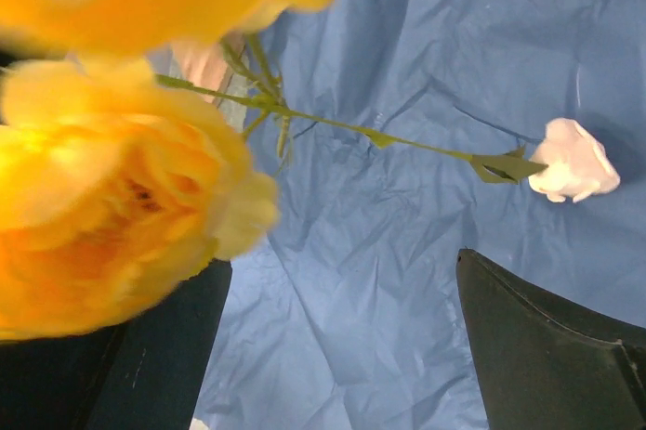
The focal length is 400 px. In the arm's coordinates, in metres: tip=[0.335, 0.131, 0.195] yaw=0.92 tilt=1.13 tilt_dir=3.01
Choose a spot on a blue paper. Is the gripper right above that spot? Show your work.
Blue paper: pixel (449, 65)
Going straight down, the gripper lands at: (541, 239)
Gap right in the image ≈ -0.069 m
Gap up in the image ≈ 0.137 m
Image right, in the arm's axes = (cos(yaw), sin(yaw)) = (cos(0.92), sin(0.92)) = (0.606, 0.796)
Image up, in the arm's axes = (-sin(yaw), cos(yaw)) = (-0.796, 0.606)
Move = gap right × image right + gap up × image up = -0.069 × (0.606, 0.796) + 0.137 × (-0.796, 0.606) = (-0.151, 0.028) m
Target = tip + move = (0.335, 0.131) + (-0.151, 0.028) = (0.184, 0.159) m
Length of the move = √((-0.151)² + 0.028²) = 0.154 m
Lined up (within 0.02 m)? 0.154 ≥ 0.02, so no
